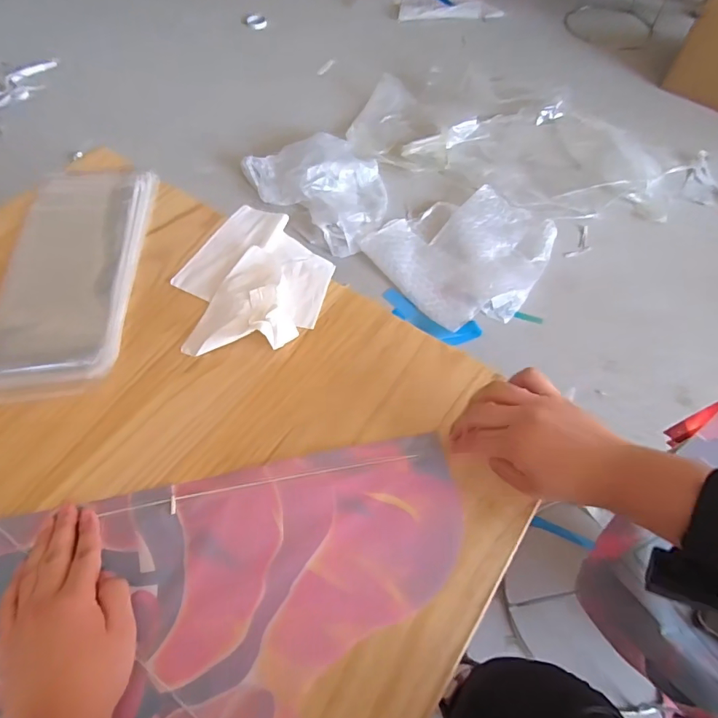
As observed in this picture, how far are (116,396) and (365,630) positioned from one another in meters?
0.337

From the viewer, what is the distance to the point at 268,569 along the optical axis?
0.416 metres

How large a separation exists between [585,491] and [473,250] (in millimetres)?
930

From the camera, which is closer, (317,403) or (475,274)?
(317,403)

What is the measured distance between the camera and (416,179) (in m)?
1.389

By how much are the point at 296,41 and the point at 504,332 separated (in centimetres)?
140.4

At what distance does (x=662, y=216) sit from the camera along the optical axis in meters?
1.248

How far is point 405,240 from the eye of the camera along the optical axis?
4.007 ft

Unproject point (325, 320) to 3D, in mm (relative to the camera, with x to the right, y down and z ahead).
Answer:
(-39, -45, 551)

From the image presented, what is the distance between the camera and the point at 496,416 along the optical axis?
411 millimetres

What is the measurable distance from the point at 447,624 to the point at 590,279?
3.328 ft

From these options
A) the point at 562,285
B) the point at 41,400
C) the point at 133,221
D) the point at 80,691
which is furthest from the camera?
the point at 562,285

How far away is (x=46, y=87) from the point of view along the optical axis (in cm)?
159.1

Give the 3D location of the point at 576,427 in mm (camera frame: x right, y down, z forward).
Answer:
(173, 54, 372)

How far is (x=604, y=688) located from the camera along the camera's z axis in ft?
2.624

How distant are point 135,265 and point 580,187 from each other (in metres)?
1.232

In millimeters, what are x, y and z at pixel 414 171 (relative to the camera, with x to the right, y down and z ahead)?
(167, -562, 1402)

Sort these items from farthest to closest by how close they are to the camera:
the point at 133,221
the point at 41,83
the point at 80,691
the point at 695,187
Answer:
1. the point at 41,83
2. the point at 695,187
3. the point at 133,221
4. the point at 80,691

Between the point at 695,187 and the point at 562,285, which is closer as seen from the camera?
the point at 562,285

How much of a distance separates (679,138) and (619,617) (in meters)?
1.443

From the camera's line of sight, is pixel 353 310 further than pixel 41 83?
No

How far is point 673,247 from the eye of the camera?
1226mm

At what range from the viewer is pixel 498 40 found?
65.40 inches
